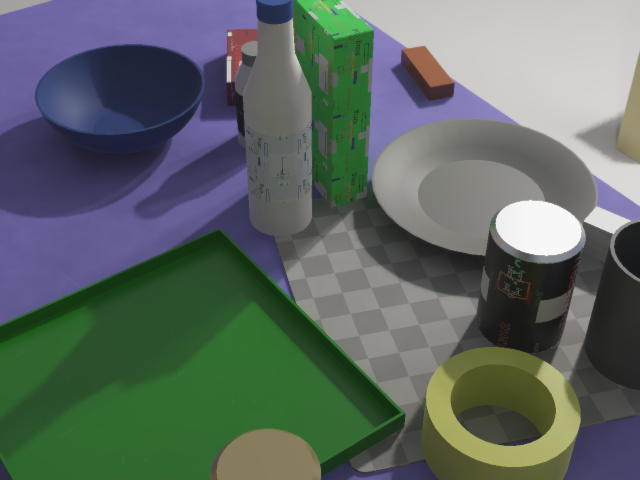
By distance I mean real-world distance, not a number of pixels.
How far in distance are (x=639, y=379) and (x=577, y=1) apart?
2.679 metres

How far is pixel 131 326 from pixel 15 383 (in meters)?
0.105

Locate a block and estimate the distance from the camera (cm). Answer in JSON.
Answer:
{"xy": [427, 73], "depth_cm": 111.5}

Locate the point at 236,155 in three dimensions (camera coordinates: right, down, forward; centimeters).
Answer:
(-8.7, -8.8, 102.6)

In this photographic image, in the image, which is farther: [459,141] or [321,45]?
[459,141]

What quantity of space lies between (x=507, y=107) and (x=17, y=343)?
2.137 meters

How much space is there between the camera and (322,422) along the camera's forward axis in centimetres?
75.5

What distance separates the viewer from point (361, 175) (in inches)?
37.32

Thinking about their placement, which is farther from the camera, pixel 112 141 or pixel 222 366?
pixel 112 141

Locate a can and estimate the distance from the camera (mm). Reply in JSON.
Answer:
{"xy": [529, 275], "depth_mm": 751}

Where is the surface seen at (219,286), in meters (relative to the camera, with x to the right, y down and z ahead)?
(-0.089, 0.041, 0.869)

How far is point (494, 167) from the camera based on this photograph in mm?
1001

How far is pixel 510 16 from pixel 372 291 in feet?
8.113

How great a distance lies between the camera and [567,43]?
3.023m

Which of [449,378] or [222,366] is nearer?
[449,378]

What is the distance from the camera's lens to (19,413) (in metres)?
0.761

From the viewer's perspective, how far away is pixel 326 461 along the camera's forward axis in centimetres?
71.3

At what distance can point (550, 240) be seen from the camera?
754 millimetres

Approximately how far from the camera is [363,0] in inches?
127.18
